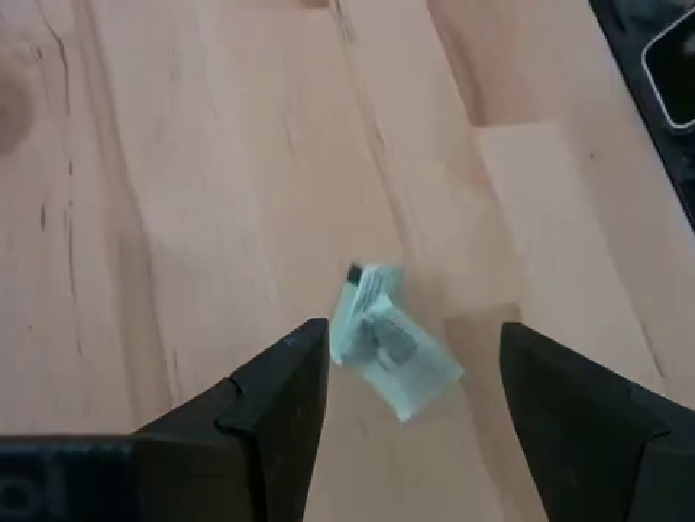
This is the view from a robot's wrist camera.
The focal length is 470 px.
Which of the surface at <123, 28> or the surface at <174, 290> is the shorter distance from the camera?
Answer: surface at <174, 290>
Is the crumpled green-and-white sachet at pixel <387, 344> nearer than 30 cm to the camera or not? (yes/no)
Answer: yes
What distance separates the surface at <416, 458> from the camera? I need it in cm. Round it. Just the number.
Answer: 14
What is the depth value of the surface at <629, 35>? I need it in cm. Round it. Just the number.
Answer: 24
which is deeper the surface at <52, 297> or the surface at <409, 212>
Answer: surface at <409, 212>
